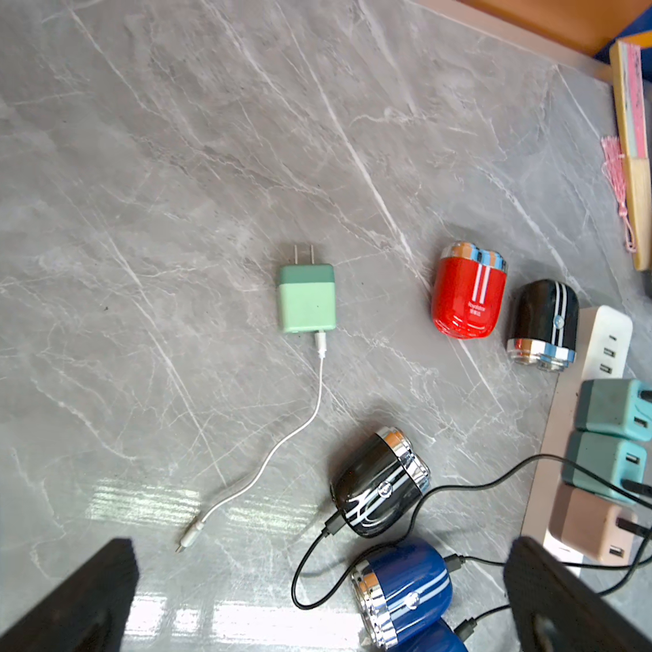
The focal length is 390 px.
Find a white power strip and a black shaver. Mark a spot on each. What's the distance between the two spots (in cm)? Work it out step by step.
White power strip: pixel (603, 325), depth ≈ 33.7 cm
Black shaver: pixel (380, 483), depth ≈ 27.5 cm
Difference in the image plane ≈ 23.0 cm
Depth difference = 33.7 - 27.5 = 6.2 cm
Distance = √(difference in the image plane² + depth difference²) = √(23.0² + 6.2²) = 23.8 cm
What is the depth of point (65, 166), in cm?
27.6
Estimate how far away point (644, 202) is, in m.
0.380
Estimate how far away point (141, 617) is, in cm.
26.5
